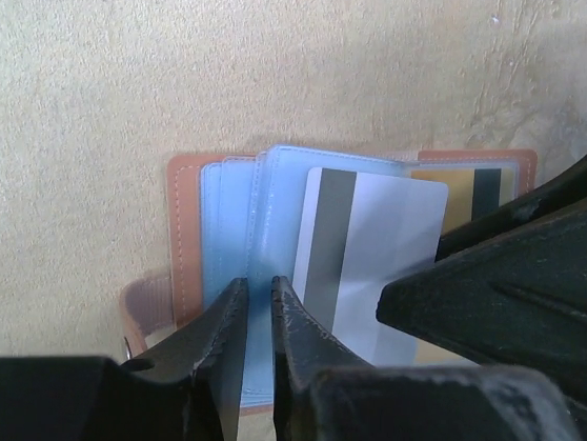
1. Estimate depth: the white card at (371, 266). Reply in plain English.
The estimated depth of the white card at (371, 266) from the camera is 15.7 cm.
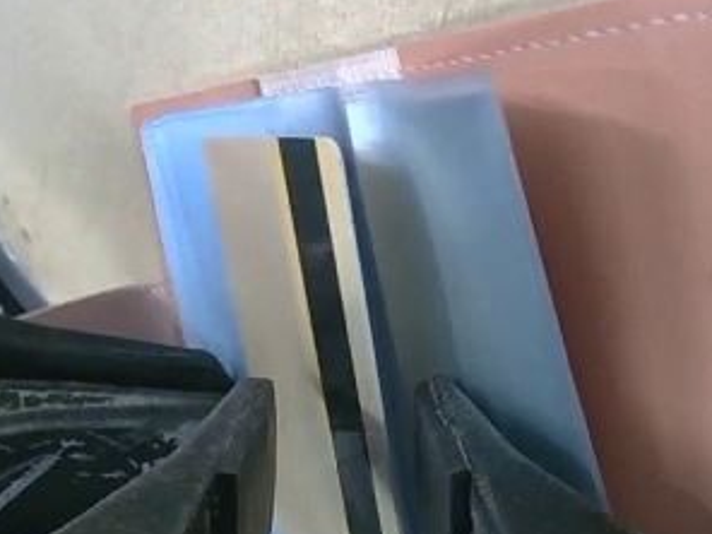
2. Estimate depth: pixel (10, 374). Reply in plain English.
The estimated depth of pixel (10, 374) from the camera is 17.5 cm.
